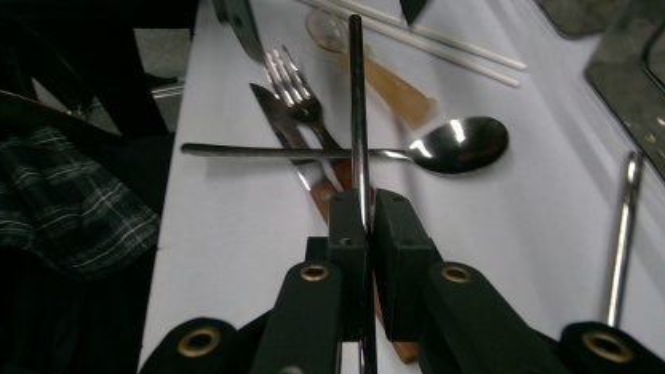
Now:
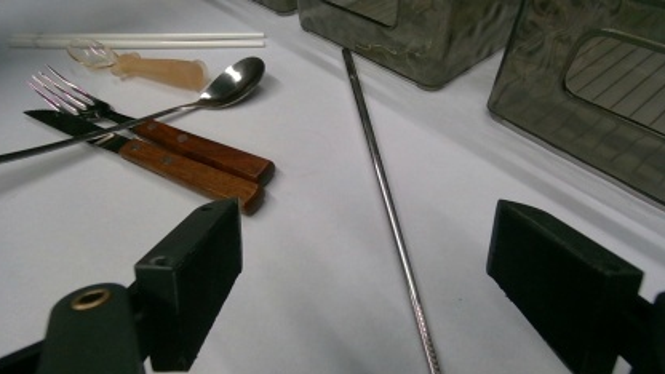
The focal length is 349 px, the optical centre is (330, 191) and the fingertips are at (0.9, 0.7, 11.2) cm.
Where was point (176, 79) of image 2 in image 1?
[397, 104]
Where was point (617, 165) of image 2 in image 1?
out of view
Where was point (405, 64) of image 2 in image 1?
out of view
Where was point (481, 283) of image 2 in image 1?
out of view
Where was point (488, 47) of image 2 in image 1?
out of view
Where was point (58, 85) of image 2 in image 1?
[284, 65]
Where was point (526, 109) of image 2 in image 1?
out of view
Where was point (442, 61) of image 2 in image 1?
out of view
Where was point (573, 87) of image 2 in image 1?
out of view
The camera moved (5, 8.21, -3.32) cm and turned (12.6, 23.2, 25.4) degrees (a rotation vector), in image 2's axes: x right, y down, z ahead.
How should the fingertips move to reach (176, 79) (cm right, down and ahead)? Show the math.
In image 1: (397, 104)
Lens distortion: small
Corrected for the turn = (397, 104) rotated by (-12.6, -23.2, -25.4) degrees = (231, 191)
Parallax in y = 191 - 79 = 112 px
Pixels from centre = 191 - 191 = 0 px
Depth = (focal length × move down - pixels from centre × move ahead) / parallax = (349 × 8.21 - 0 × (-3.32)) / 112 = (2865.29 - 0) / 112 = 2865.29 / 112 = 25.6 cm
Right of the camera = (x - centre x) × depth / focal length = (176 - 330) × 25.6 / 349 = -11.3 cm
Down from the camera = (y - centre y) × depth / focal length = (79 - 191) × 25.6 / 349 = -8.2 cm
Offset = (right, down, depth) - fingertips = (-11.3, -8.2, 25.6) - (0.9, 0.7, 11.2) = (-12.2, -8.9, 14.4) cm
Would closing now pinch that exact spot? no
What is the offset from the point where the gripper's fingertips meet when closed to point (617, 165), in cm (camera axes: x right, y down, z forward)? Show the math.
In image 1: out of view, so can't triangulate
Estimated depth ≈ 16.4 cm
Right of the camera ≈ 13.7 cm
Down from the camera ≈ -1.3 cm
Offset = (right, down, depth) - fingertips = (13.7, -1.3, 16.4) - (0.9, 0.7, 11.2) = (12.8, -2.0, 5.2) cm
Would closing now pinch that exact spot? no
